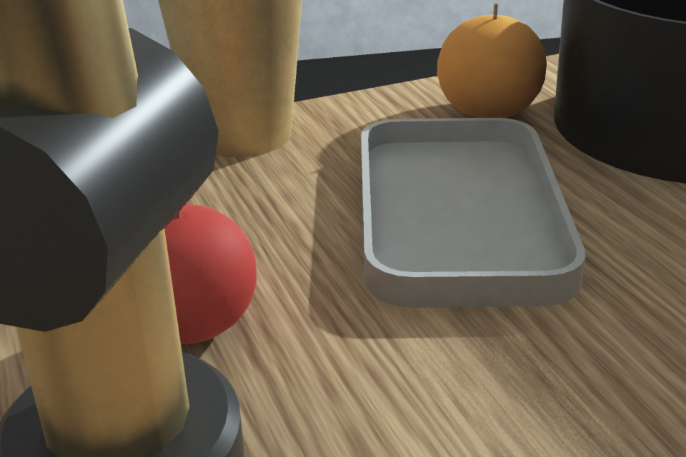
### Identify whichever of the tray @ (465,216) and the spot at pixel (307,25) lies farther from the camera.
The spot at pixel (307,25).

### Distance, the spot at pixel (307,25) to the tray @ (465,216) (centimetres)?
Straight line: 272.2 cm.

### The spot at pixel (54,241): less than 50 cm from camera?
Yes.

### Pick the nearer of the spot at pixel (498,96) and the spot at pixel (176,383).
The spot at pixel (176,383) is the nearer one.

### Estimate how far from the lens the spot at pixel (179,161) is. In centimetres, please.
26.5 cm from the camera.

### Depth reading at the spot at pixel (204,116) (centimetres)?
The depth is 28.1 cm.

